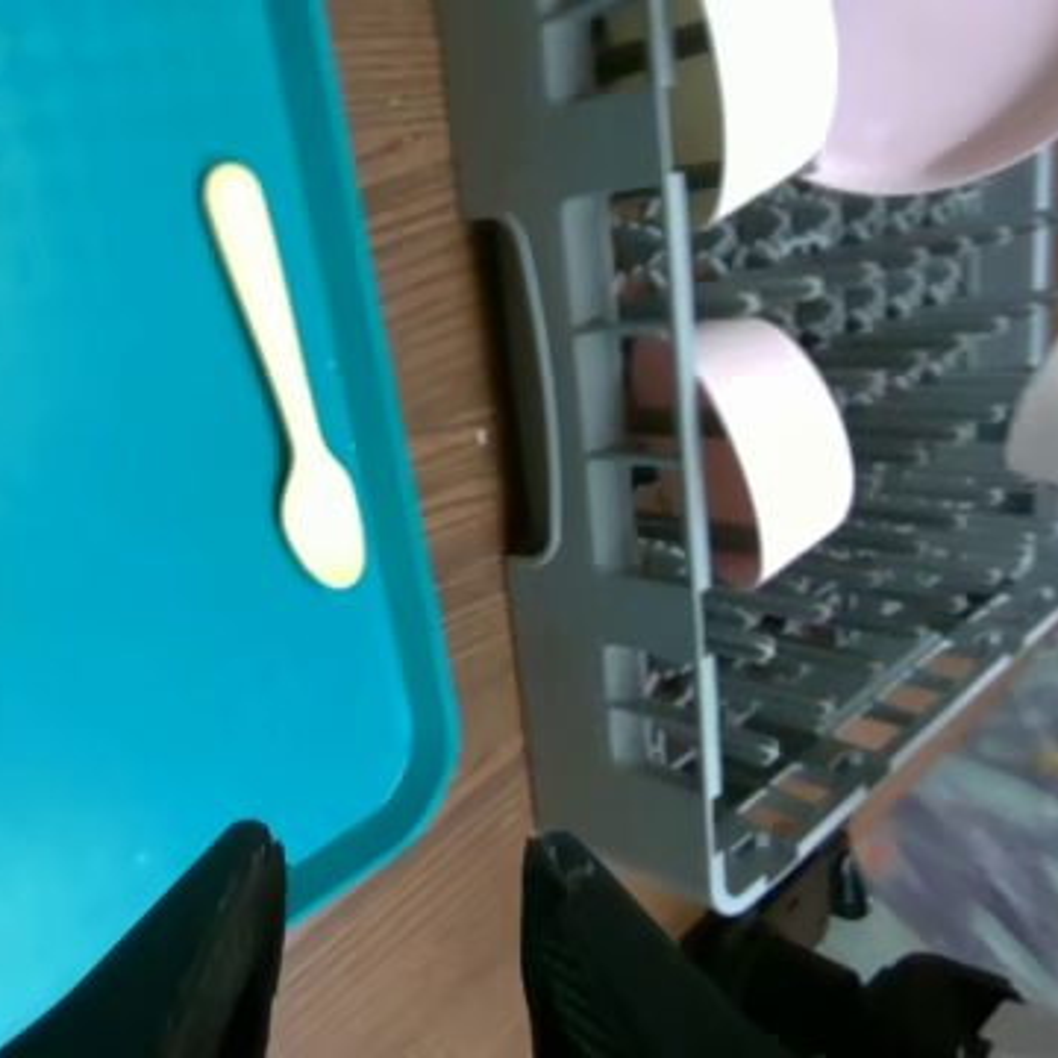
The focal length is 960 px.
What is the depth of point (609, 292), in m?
0.382
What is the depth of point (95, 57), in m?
0.305
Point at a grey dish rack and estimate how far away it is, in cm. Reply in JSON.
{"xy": [680, 730], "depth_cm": 41.4}
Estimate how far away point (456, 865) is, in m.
0.462
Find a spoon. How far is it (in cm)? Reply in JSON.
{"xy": [321, 518], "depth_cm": 37.0}
